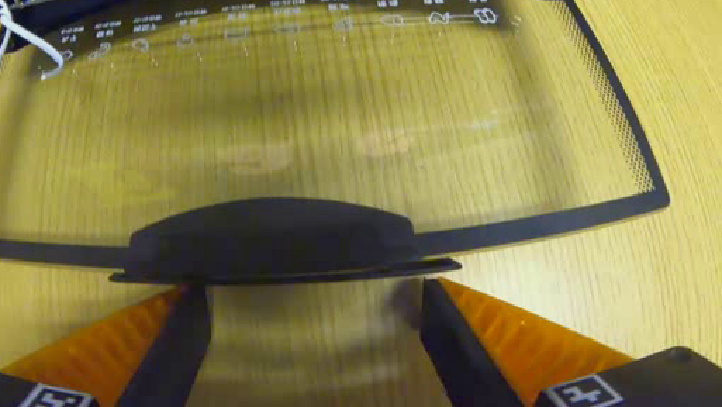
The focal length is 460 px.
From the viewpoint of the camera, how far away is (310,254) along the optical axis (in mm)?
168

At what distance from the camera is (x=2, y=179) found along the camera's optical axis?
166 millimetres

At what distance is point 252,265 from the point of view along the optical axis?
16.5 centimetres

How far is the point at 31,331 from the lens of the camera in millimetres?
153

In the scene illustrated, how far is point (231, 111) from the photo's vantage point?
0.181m

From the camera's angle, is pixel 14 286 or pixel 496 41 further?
pixel 496 41

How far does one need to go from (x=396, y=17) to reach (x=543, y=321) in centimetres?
16.0

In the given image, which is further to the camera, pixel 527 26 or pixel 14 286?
pixel 527 26

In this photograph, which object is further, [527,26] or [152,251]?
[527,26]

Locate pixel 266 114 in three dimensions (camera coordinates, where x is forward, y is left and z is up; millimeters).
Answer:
(182, 38, 41)

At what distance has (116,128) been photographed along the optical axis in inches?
6.91

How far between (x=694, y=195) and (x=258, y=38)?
0.752 ft

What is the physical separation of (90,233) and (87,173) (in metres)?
0.029

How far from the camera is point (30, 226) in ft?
0.534

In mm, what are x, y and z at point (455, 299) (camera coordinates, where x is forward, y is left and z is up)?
(143, -30, -36)

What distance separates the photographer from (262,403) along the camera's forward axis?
0.514 feet

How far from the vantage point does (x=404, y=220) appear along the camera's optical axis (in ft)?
0.572

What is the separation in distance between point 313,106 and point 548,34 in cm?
12.4

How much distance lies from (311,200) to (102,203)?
0.284 ft

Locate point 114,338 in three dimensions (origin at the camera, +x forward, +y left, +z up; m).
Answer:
(0.111, 0.065, -0.047)

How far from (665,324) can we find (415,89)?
171 millimetres
